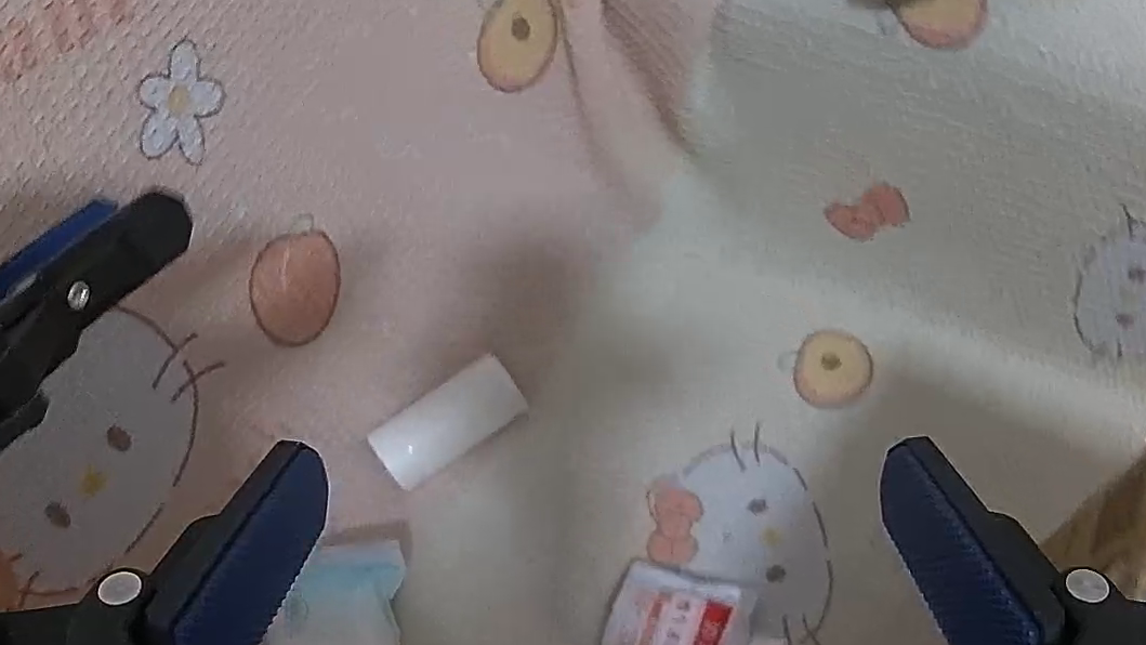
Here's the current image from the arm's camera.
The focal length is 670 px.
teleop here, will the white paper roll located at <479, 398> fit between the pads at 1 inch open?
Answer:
No.
